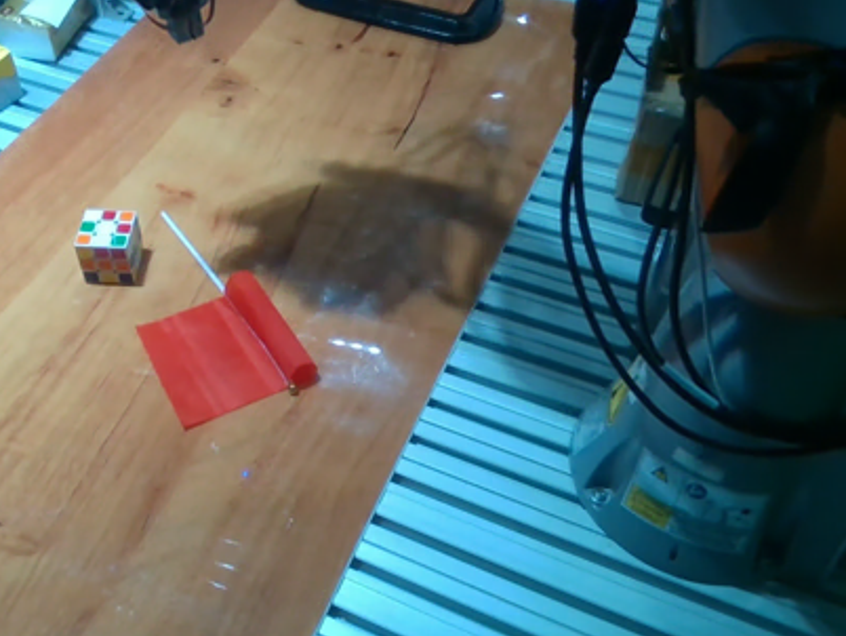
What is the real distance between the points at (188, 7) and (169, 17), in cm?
2.3
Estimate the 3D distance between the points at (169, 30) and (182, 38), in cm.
1.4
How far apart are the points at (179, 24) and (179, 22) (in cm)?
0.2
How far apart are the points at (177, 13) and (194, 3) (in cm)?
1.8
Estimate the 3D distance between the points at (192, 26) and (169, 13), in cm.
3.2
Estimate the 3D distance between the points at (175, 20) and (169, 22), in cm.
0.6
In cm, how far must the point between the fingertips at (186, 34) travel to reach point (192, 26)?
1.0
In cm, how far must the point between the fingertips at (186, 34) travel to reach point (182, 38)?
1.5
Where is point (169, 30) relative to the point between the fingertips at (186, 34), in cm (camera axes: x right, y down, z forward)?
-1.3, 0.2, -2.0
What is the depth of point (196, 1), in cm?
84.4
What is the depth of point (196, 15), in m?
0.854
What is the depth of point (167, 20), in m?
0.847
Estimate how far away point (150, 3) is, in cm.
82.2
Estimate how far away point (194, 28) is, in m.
0.867
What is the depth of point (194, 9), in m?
0.849
